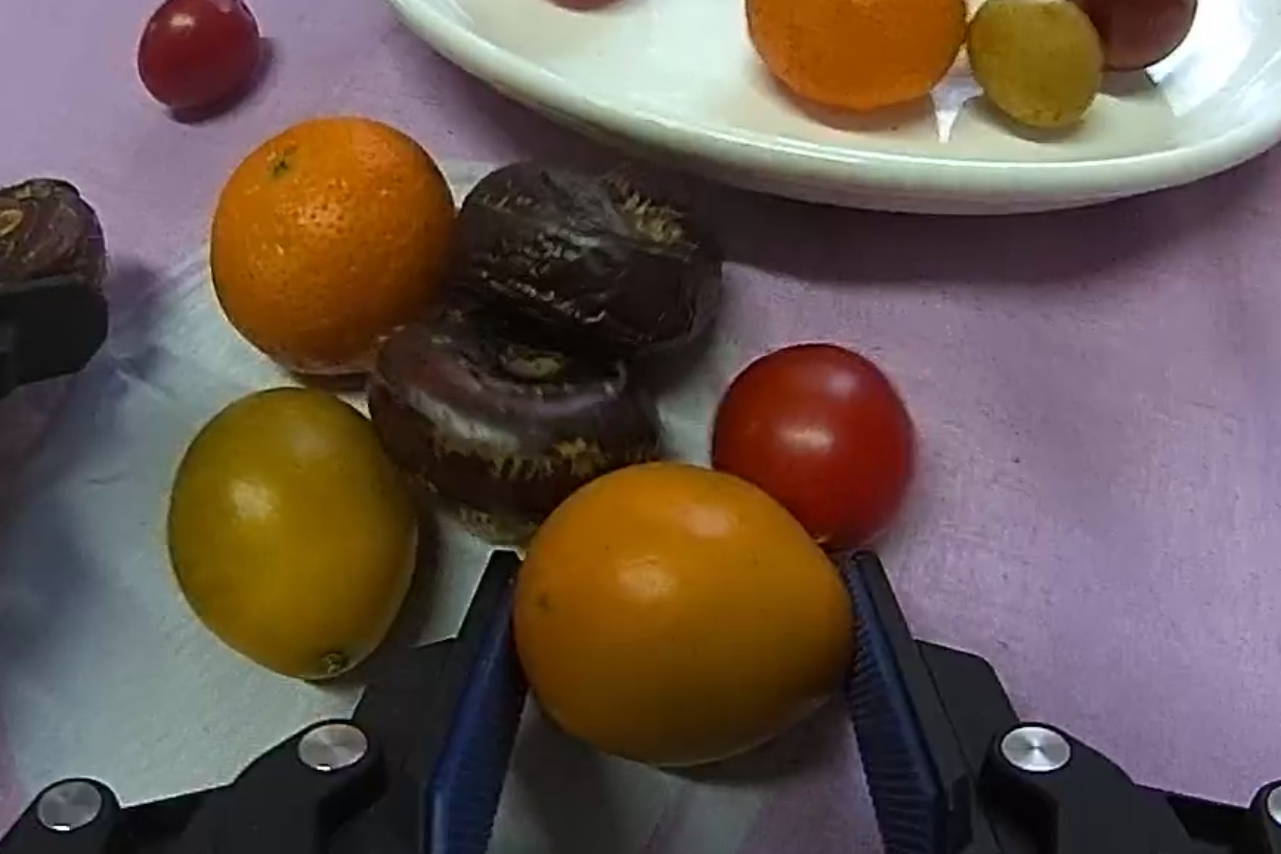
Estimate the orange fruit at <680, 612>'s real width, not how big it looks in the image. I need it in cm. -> Around 3.7 centimetres
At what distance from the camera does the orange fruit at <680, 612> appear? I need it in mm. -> Around 93 millimetres
